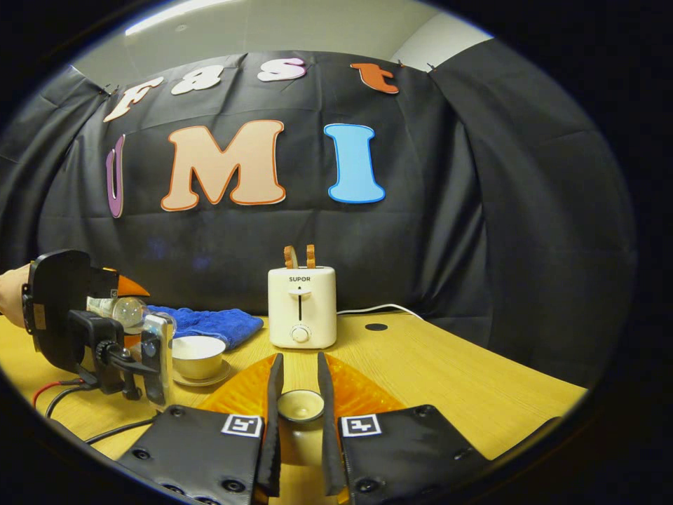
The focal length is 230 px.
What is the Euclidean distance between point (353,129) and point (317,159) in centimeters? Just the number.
18.5
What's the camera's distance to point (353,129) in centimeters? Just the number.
62.8
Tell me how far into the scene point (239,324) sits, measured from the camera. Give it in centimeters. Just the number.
40.9
